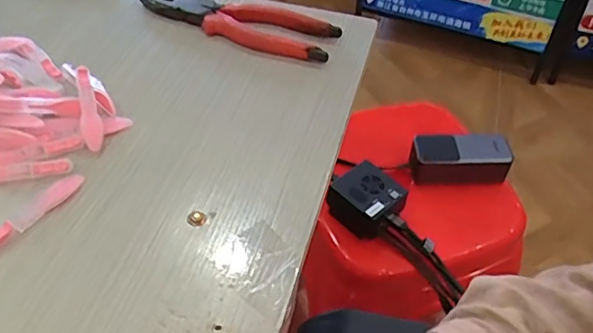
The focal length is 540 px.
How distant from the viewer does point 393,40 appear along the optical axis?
73.66 inches

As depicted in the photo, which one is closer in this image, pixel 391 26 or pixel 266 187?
pixel 266 187

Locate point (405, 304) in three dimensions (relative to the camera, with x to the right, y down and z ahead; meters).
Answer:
(0.137, 0.172, 0.679)

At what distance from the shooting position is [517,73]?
180.1 centimetres

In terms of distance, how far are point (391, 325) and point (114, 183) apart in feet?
0.788

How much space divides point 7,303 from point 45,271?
26mm

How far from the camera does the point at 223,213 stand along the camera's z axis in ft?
1.169

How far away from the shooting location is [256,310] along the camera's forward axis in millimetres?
314

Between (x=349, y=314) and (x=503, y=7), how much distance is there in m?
1.532

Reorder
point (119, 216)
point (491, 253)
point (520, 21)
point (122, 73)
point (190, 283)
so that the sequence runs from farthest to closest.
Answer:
point (520, 21), point (491, 253), point (122, 73), point (119, 216), point (190, 283)

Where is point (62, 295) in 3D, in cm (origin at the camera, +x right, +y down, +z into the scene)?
(-13.7, 7.6, 31.9)

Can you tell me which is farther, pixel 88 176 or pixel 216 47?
pixel 216 47

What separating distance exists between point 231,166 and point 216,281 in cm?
9.1

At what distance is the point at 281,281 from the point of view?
1.073 feet

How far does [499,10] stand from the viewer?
5.572ft

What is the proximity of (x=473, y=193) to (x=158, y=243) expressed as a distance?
509 millimetres

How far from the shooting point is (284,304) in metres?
0.315

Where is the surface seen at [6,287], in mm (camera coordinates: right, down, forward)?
(-171, 71, 320)

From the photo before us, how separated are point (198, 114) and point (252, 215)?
4.11 inches

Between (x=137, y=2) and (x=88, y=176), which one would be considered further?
(x=137, y=2)

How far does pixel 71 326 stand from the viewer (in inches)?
12.05

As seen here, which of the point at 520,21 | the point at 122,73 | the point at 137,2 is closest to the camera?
the point at 122,73

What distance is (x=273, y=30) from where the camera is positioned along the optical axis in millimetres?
484
